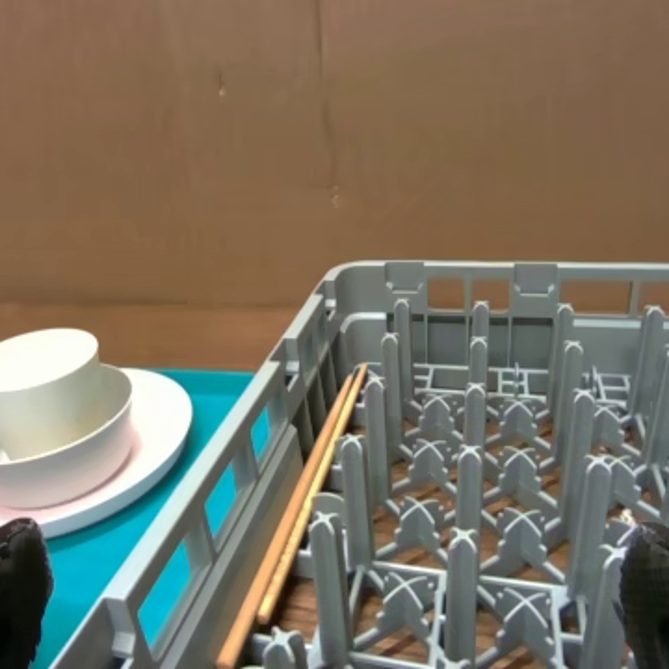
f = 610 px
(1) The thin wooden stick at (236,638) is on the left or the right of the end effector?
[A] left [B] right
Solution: [A] left
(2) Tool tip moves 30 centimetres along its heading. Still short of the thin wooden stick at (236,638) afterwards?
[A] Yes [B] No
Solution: [B] No
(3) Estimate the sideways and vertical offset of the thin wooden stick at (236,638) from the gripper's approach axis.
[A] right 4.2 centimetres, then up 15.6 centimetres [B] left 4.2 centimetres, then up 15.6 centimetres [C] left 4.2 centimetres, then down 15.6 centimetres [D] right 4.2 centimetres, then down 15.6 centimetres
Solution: [C] left 4.2 centimetres, then down 15.6 centimetres
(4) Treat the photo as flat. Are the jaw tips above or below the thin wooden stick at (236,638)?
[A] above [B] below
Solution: [A] above
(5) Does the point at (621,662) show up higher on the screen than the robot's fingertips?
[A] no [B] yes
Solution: [A] no
